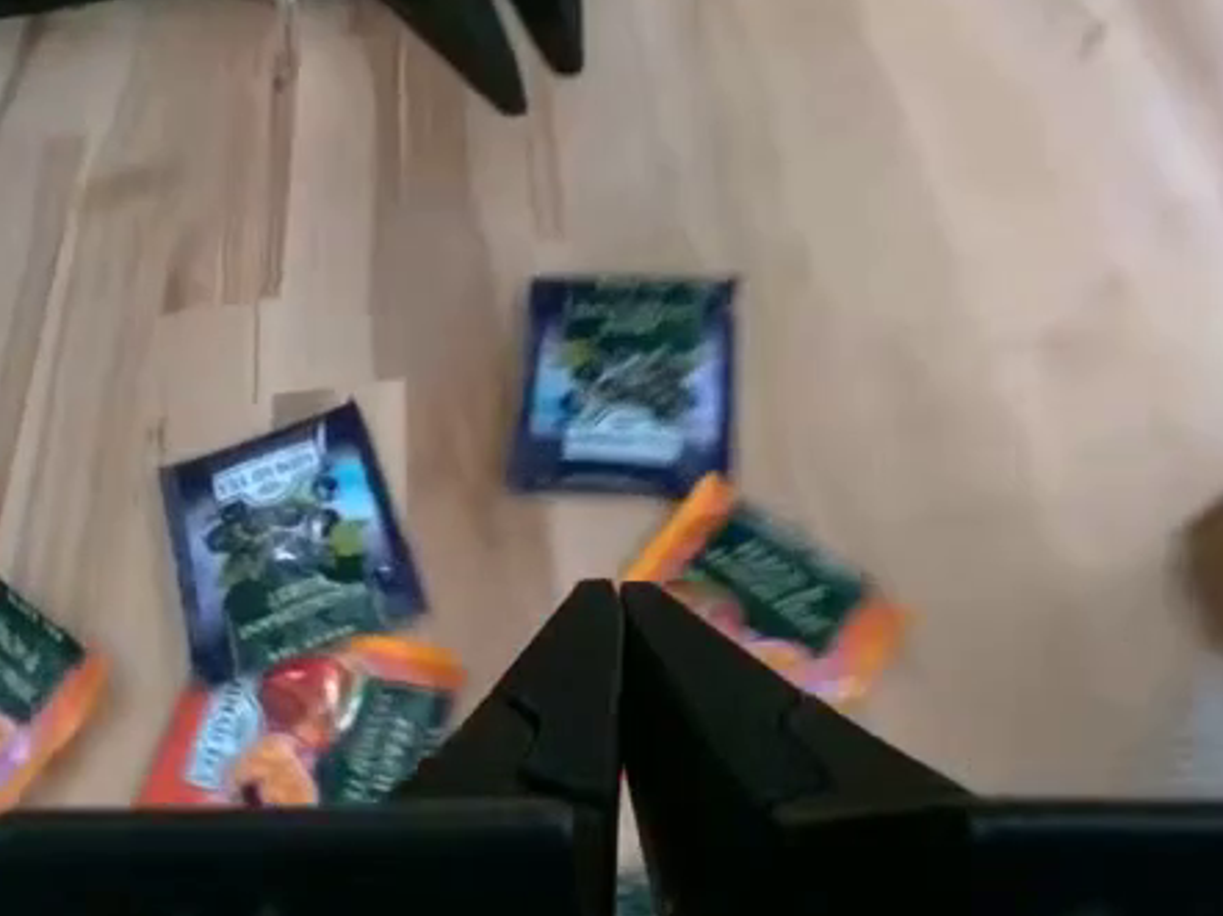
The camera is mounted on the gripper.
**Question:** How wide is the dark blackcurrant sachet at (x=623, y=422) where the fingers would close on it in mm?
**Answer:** 62 mm

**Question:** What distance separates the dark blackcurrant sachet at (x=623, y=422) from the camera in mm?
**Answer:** 266 mm

